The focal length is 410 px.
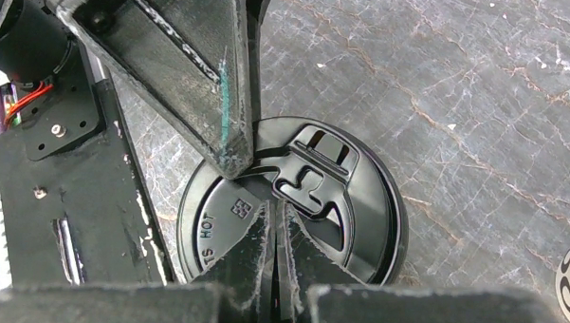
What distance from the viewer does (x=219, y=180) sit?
163mm

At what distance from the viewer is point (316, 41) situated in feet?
1.071

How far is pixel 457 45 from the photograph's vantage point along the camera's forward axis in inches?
11.69

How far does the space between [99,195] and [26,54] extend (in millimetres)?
133

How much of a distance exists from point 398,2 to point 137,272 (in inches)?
11.12

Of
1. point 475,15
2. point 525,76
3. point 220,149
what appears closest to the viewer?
point 220,149

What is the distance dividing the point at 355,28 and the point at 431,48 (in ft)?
0.198

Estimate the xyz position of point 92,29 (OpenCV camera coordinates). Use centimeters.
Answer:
(-6.8, -4.7, 14.5)

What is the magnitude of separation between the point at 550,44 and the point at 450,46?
65mm

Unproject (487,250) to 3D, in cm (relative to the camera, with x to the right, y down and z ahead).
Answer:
(12.0, 5.3, 24.2)

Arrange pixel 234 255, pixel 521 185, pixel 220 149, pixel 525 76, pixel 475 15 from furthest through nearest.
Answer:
pixel 475 15, pixel 525 76, pixel 521 185, pixel 220 149, pixel 234 255

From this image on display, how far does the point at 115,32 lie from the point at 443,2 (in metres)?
0.257

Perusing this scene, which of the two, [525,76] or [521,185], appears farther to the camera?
[525,76]

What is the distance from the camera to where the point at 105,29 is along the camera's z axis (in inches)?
5.81

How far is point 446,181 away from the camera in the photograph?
262 millimetres

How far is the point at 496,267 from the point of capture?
23.7 centimetres

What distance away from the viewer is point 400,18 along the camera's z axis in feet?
1.037

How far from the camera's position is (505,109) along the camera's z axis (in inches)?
10.67

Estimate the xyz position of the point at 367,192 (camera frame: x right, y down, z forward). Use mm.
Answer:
(30, 11, 151)

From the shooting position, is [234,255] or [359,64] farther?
[359,64]

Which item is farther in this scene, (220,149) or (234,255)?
(220,149)

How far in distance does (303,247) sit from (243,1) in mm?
93

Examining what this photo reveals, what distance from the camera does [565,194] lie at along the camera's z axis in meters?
0.244
